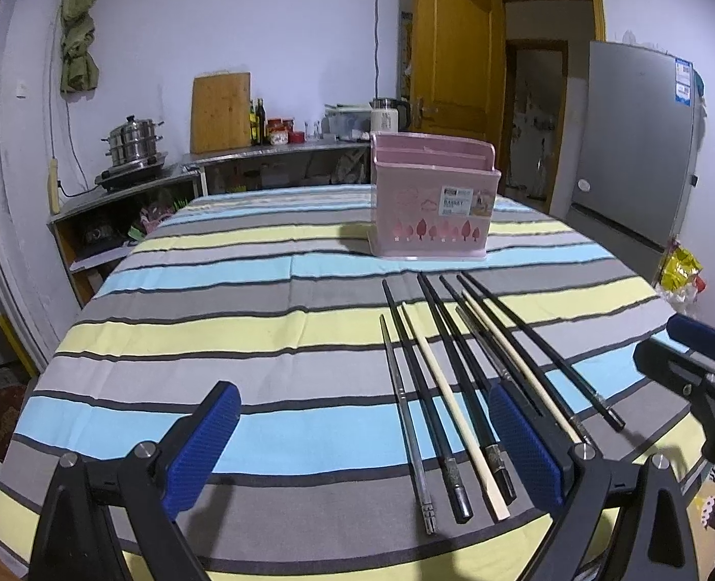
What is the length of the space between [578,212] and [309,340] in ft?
4.32

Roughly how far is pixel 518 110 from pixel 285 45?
295.4 centimetres

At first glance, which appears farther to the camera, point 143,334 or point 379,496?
point 143,334

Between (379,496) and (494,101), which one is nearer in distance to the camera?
(379,496)

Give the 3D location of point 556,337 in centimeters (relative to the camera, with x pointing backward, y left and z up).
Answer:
(-23.8, -17.8, -4.2)

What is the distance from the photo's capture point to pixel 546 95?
2715 mm

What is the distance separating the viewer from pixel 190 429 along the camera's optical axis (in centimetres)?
7.4

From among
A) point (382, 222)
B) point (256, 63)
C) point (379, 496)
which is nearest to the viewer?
point (379, 496)

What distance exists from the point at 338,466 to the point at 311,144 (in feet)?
4.85

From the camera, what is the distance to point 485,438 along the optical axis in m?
0.16

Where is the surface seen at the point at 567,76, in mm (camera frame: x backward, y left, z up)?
(-1935, -1968, 2035)

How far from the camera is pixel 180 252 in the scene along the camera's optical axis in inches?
14.37

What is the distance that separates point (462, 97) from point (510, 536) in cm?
207.1

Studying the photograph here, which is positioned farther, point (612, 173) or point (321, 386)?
point (612, 173)

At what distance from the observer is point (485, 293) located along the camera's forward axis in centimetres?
29.7

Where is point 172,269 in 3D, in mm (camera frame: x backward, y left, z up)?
(-324, 218, 25)

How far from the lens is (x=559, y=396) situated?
0.18 m

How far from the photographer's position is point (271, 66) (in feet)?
4.43

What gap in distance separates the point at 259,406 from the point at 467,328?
17.5 centimetres

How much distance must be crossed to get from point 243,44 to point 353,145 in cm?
89.1

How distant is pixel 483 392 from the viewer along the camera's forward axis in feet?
0.64

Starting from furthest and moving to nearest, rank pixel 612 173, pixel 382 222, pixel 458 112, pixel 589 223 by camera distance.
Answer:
pixel 458 112 > pixel 589 223 > pixel 612 173 > pixel 382 222

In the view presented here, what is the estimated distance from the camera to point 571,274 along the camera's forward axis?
330 mm
